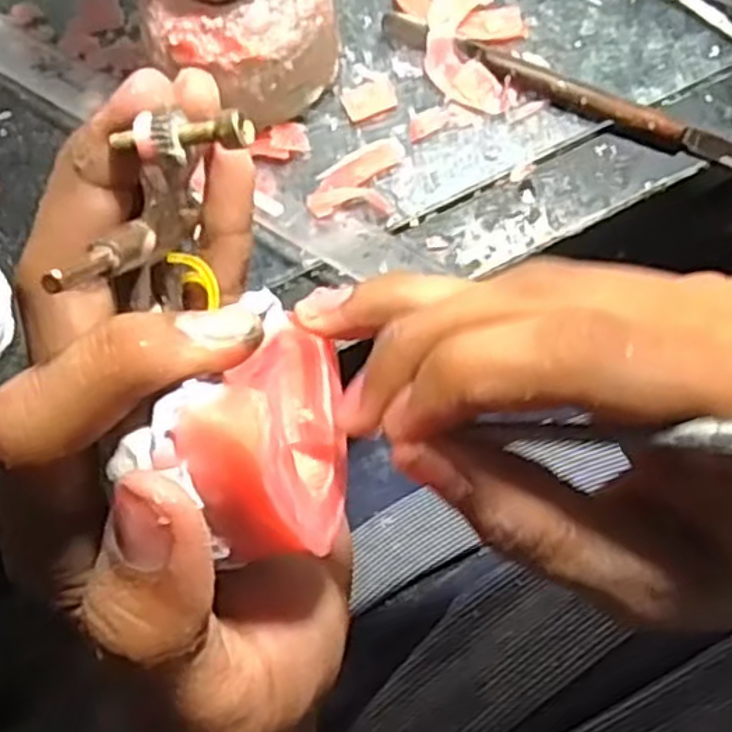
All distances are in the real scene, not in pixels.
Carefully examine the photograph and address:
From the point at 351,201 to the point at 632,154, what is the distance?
0.117 m

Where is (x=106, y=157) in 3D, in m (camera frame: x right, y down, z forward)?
(-0.056, -0.046, 0.184)

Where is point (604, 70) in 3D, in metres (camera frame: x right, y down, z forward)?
(0.102, -0.127, 0.342)

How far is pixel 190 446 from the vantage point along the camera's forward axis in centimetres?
16.2

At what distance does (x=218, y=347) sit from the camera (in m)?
0.162

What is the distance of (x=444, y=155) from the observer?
0.338 metres

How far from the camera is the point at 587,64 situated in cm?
34.3

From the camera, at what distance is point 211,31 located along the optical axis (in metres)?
0.301

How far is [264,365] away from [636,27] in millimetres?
244

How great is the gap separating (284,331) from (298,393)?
0.016 m

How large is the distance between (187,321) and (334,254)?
0.163 m

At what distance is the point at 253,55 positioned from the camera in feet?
0.999

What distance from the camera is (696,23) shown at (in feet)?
1.117

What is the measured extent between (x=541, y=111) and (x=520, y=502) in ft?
0.694

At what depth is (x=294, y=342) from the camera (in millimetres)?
211

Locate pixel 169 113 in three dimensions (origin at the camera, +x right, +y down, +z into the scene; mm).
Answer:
(-41, -53, 174)

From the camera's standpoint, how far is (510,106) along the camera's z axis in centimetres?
33.9

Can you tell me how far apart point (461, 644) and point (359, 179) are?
0.180 meters
